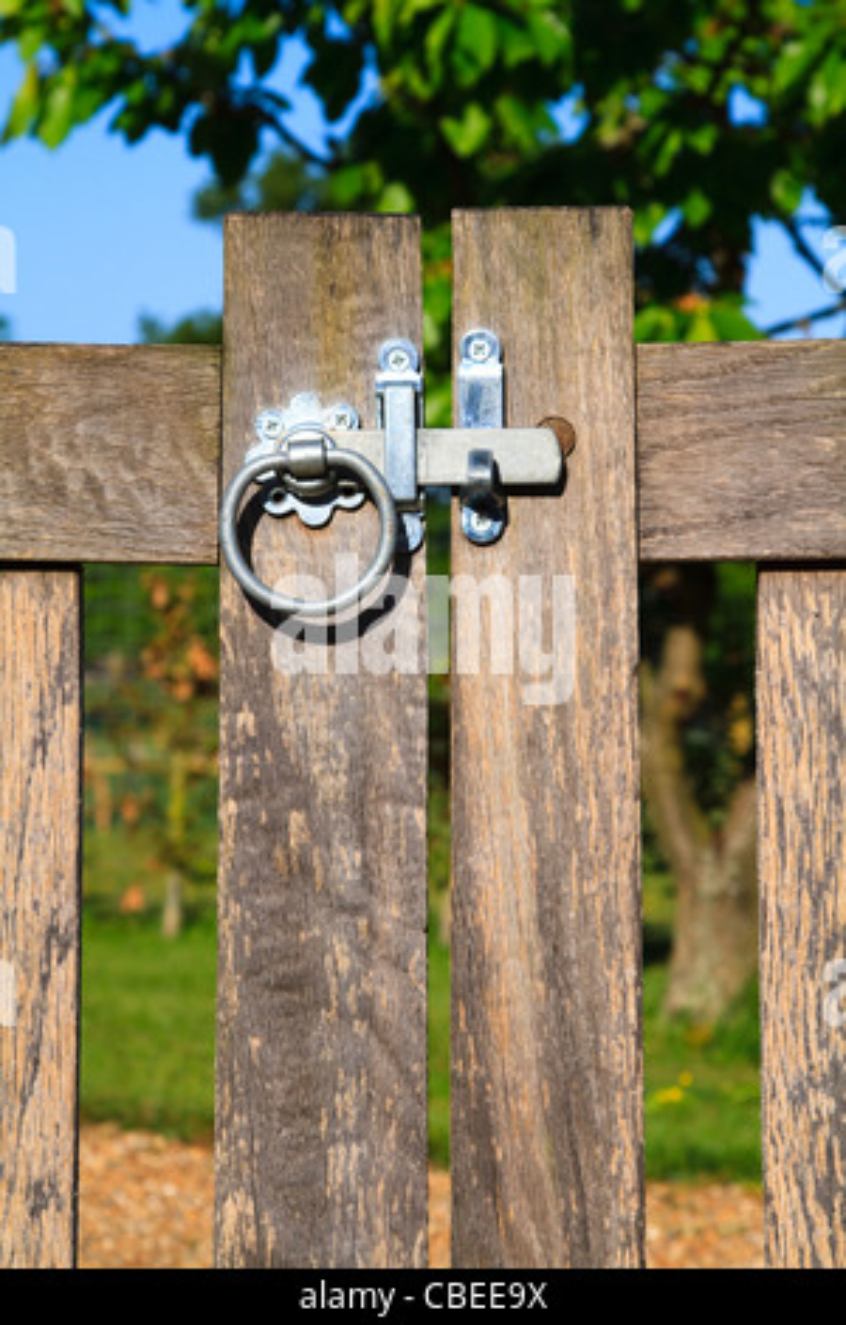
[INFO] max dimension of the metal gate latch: 14.4cm
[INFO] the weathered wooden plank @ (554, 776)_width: 7.2cm
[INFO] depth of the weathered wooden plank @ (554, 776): 88.1cm
